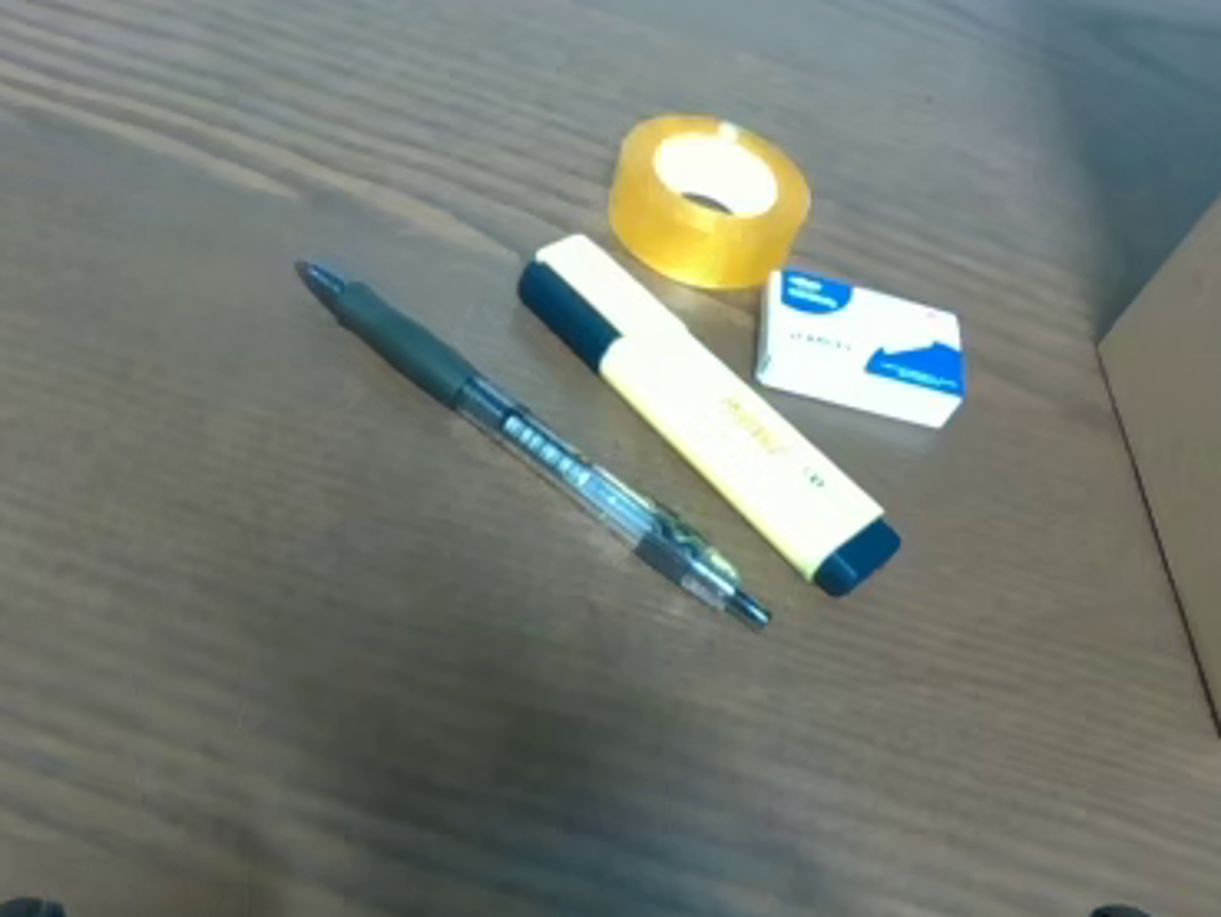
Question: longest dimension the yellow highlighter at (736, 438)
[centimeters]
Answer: ~11.6cm

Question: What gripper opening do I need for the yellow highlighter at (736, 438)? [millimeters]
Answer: ~24mm

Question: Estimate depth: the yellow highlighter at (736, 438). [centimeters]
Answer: ~25.5cm

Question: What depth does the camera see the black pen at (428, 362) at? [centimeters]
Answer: ~25.5cm

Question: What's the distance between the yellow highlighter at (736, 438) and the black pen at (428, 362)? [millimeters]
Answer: ~75mm

